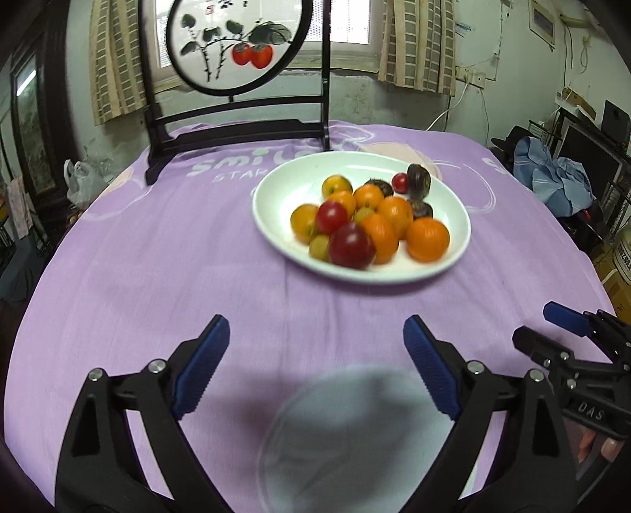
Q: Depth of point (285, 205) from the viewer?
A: 29.2 cm
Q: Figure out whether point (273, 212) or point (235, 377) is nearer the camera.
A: point (235, 377)
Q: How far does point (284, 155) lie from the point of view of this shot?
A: 40.0 cm
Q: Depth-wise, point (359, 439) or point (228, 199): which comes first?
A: point (359, 439)
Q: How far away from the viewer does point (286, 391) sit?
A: 15.0 cm
